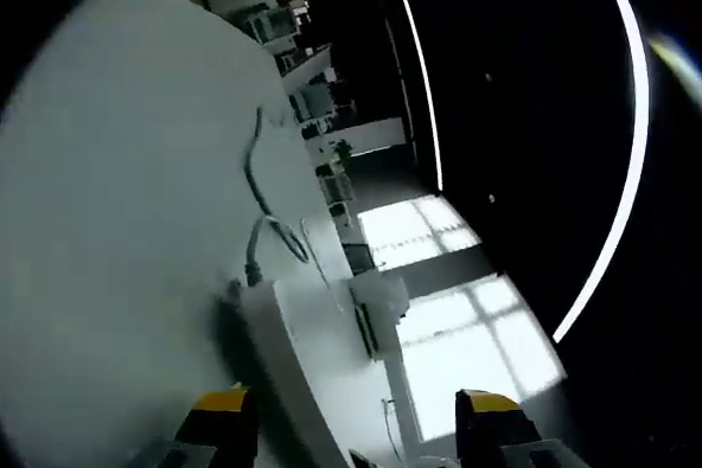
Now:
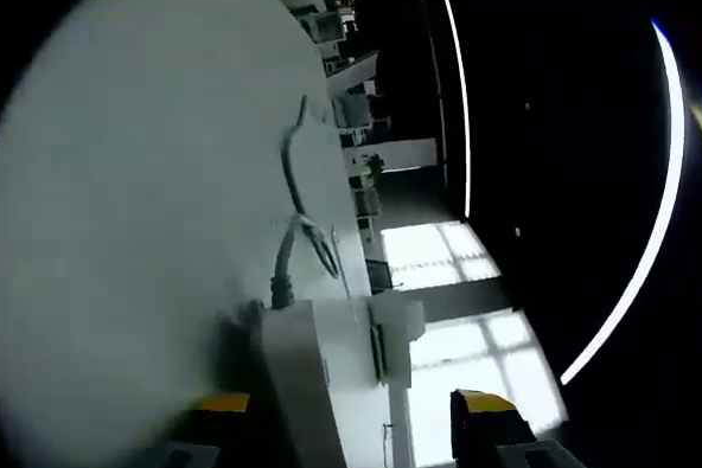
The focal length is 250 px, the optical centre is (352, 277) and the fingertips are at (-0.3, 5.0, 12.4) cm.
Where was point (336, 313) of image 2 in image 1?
[315, 301]
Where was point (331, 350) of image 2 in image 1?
[313, 339]
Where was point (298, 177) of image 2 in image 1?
[261, 183]
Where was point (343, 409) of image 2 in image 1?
[336, 392]
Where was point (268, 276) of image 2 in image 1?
[242, 263]
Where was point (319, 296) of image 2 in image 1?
[295, 284]
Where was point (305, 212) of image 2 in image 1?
[271, 212]
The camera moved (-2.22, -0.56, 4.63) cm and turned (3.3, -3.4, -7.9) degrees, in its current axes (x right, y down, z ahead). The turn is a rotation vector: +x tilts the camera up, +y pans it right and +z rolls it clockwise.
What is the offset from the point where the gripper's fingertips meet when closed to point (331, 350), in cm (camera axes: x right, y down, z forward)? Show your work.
In image 1: (313, 339)
Lens distortion: too large to triangulate
Depth by eye ≈ 30.8 cm
Right of the camera ≈ -2.7 cm
Down from the camera ≈ 9.2 cm
Offset = (right, down, depth) - fingertips = (-2.7, 9.2, 30.8) - (-0.3, 5.0, 12.4) = (-2.4, 4.2, 18.4) cm
Is that point where the fingertips would close? no
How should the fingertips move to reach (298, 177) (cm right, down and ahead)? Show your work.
In image 1: (261, 183)
Lens distortion: too large to triangulate
Depth by eye ≈ 26.7 cm
Right of the camera ≈ -6.2 cm
Down from the camera ≈ -11.6 cm
Offset = (right, down, depth) - fingertips = (-6.2, -11.6, 26.7) - (-0.3, 5.0, 12.4) = (-5.9, -16.6, 14.3) cm
Is that point where the fingertips would close? no
